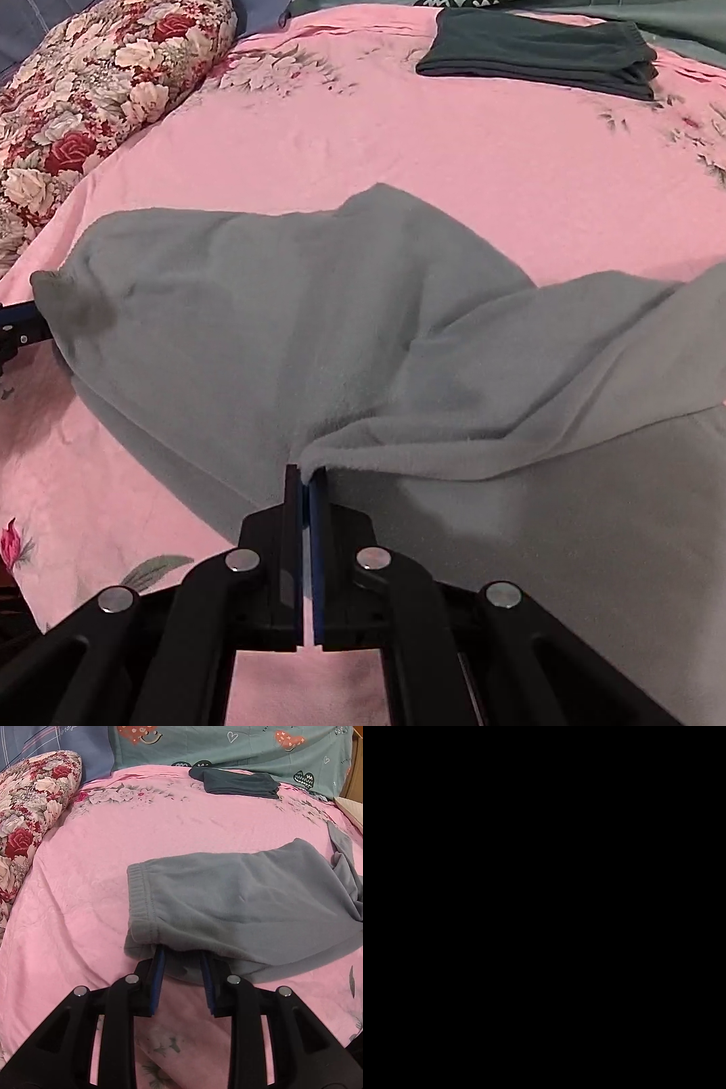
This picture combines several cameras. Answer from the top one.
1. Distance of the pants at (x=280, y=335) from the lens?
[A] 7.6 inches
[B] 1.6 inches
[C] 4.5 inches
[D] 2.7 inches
[A] 7.6 inches
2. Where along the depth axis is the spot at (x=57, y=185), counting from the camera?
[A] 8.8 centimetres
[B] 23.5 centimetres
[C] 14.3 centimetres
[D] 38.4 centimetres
[D] 38.4 centimetres
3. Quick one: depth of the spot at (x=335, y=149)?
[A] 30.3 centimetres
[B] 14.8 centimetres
[A] 30.3 centimetres
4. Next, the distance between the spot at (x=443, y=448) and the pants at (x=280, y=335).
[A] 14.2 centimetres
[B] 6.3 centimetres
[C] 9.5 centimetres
[C] 9.5 centimetres
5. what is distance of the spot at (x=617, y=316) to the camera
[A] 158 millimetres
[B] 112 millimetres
[A] 158 millimetres
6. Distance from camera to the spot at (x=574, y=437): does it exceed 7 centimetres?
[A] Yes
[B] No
[A] Yes
